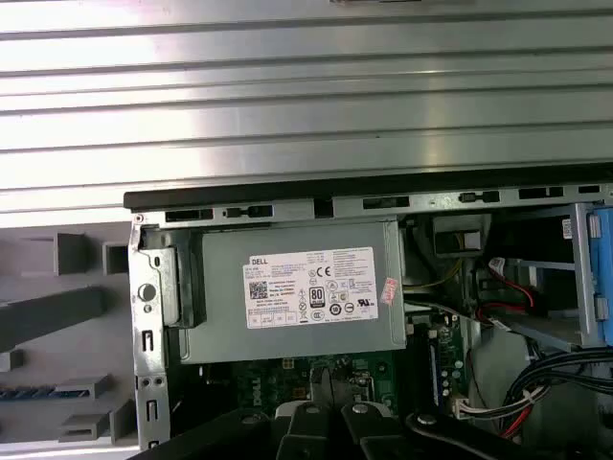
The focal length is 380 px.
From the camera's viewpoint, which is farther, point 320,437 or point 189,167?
point 189,167

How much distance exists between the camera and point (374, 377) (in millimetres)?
362

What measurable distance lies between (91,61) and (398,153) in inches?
12.89

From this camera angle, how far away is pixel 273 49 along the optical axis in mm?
387

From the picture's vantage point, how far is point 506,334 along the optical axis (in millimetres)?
372

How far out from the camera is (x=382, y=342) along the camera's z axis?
0.223 meters

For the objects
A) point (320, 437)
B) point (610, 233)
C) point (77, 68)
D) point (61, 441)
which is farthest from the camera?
point (77, 68)

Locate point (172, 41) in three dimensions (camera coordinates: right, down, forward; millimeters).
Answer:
(-135, -198, 385)

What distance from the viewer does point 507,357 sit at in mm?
372

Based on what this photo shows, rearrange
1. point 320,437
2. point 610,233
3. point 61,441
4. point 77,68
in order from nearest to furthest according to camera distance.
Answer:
point 320,437
point 610,233
point 61,441
point 77,68

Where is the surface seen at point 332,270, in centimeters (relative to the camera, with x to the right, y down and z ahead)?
(1.6, 2.1, 22.4)

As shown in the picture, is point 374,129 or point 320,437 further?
point 374,129

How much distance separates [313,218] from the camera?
21.5 centimetres

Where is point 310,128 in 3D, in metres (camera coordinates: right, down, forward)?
(0.006, -0.108, 0.385)

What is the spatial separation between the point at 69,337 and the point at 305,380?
0.769 ft

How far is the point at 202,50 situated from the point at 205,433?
386 mm

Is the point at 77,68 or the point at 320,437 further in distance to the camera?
the point at 77,68

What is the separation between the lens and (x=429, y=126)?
388 mm

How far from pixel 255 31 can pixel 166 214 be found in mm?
264

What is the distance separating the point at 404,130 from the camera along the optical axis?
15.24 inches

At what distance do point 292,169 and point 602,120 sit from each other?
1.071 feet

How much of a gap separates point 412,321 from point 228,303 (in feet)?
0.679

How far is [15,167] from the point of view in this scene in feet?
1.247
